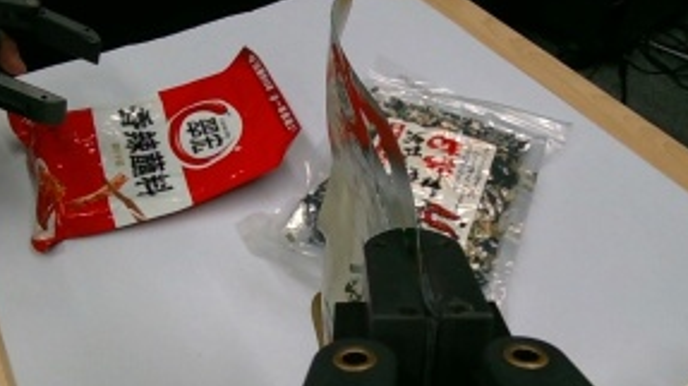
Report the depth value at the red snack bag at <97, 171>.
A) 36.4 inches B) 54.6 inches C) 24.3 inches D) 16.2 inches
D)
